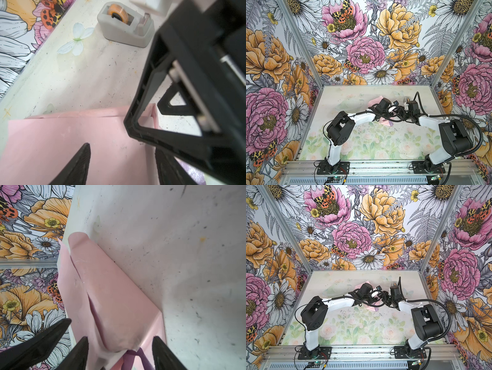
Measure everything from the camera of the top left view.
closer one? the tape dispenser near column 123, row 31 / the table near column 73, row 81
The tape dispenser
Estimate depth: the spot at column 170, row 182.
7 centimetres
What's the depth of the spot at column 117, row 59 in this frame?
24 centimetres
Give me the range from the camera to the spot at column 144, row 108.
8 centimetres
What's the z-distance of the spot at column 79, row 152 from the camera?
8 centimetres
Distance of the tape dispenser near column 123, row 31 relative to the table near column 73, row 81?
15 centimetres
